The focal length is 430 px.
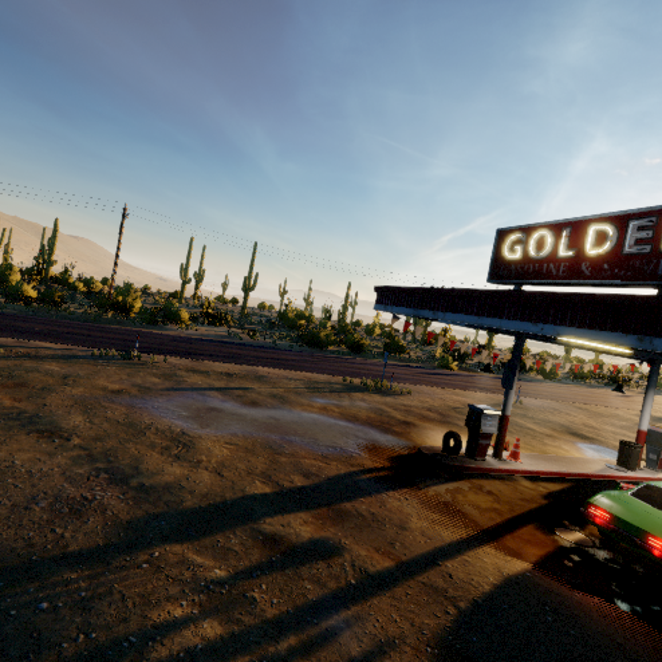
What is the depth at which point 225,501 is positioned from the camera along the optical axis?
7.75 m

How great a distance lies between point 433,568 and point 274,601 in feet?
9.22

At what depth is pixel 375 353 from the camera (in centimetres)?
4009

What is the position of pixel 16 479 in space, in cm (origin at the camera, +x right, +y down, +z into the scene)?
(-541, 255, 709)

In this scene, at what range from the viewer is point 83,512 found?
6.52m

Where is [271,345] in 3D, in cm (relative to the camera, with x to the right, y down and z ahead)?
(-462, 108, 3238)

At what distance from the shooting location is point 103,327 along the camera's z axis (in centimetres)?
2514

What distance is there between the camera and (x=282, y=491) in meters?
8.71

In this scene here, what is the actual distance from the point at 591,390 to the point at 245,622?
43869 millimetres

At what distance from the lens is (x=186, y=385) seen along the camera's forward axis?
1549 cm

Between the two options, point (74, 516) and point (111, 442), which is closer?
point (74, 516)

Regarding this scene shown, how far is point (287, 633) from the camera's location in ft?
16.8

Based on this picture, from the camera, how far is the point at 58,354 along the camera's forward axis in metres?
16.1

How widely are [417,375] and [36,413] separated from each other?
75.1 feet

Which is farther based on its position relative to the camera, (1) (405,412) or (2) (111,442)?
(1) (405,412)

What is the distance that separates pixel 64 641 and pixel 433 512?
22.8 ft

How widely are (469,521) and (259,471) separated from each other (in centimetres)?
452

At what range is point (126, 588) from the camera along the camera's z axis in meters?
5.19

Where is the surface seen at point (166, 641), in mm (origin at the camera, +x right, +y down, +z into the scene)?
(-1760, 3298, 4570)

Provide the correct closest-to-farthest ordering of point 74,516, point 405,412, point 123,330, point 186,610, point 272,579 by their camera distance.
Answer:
1. point 186,610
2. point 272,579
3. point 74,516
4. point 405,412
5. point 123,330

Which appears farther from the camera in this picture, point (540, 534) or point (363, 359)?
point (363, 359)

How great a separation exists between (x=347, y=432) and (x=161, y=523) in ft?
25.6

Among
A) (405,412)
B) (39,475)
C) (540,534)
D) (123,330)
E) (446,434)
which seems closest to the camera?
(39,475)
